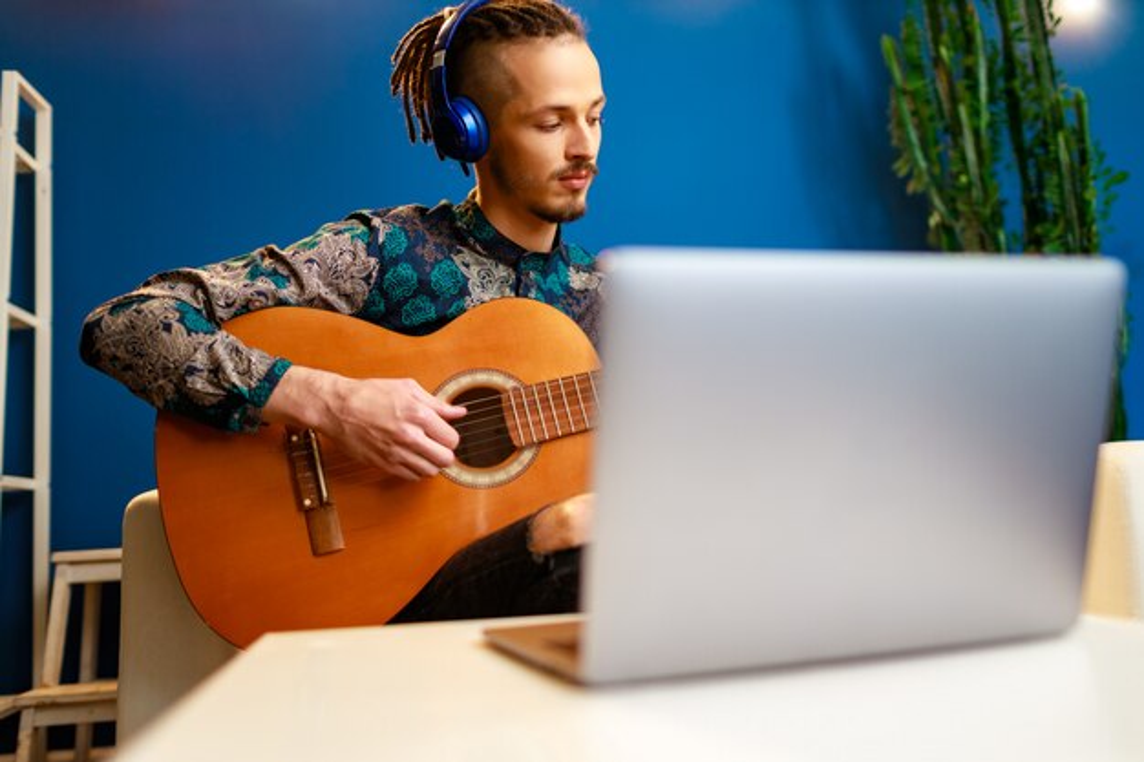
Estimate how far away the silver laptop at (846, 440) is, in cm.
54.5
